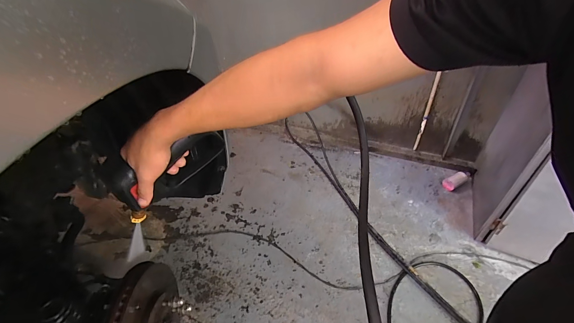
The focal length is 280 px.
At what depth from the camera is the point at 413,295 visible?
1.084 metres

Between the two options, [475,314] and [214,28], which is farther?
[214,28]

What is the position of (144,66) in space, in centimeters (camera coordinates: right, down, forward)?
(-18.3, -12.2, 35.5)

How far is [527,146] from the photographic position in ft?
3.421

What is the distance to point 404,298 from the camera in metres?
1.076

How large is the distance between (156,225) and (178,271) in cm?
29.9

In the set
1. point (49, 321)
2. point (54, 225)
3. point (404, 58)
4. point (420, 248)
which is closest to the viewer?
point (404, 58)

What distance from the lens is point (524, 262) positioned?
117.1 cm

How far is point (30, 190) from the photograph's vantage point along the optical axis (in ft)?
2.316

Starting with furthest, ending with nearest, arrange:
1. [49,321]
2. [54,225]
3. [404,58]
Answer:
[54,225] → [49,321] → [404,58]

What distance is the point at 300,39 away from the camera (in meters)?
0.303

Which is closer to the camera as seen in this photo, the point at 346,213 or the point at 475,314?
the point at 475,314

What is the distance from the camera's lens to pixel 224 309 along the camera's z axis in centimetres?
106.8

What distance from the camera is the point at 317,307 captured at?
1.063 meters

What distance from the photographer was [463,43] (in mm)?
222

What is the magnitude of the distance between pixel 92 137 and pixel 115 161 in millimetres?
122

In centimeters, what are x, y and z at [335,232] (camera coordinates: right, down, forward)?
(23.0, 34.0, 131.5)

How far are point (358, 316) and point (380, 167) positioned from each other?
0.878 m

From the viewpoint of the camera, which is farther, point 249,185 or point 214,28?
point 249,185

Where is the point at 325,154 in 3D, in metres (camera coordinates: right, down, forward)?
(0.244, -0.042, 1.743)

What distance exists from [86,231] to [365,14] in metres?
1.588

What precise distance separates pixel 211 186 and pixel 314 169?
0.877 m

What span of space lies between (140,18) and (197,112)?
0.212 metres
